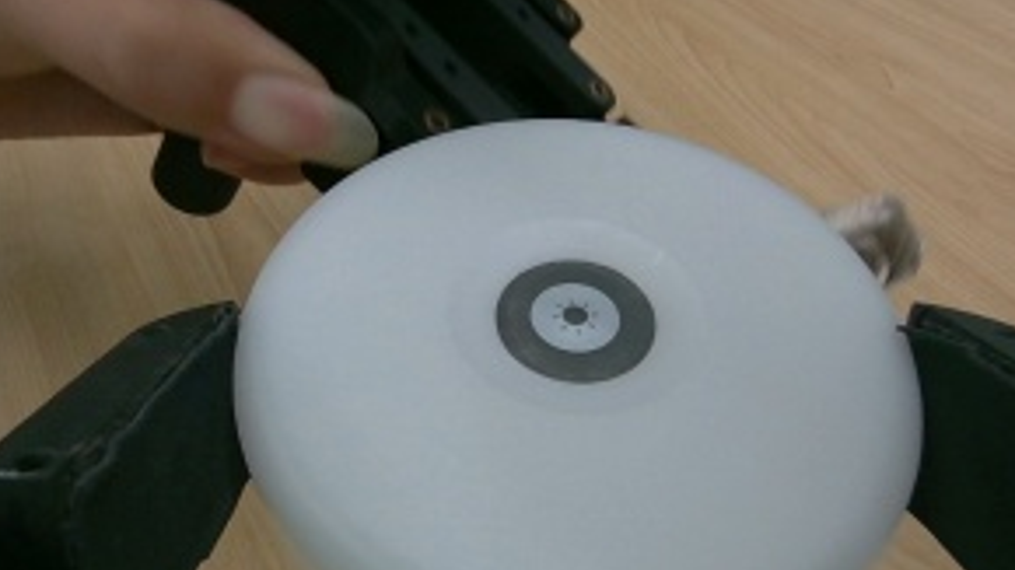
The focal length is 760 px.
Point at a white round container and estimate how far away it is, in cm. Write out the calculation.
Position in the image: (579, 403)
Edge pixels: (239, 416), (918, 416)
Span in pixels = 918 - 239 = 679 px
Actual span: about 7.1 cm
Distance from the camera = focal length * actual span / span in pixels = 760 * 7.1 / 679 = 7.9 cm
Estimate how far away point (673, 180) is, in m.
0.096
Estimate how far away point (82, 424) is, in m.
0.066
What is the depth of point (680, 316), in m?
0.083
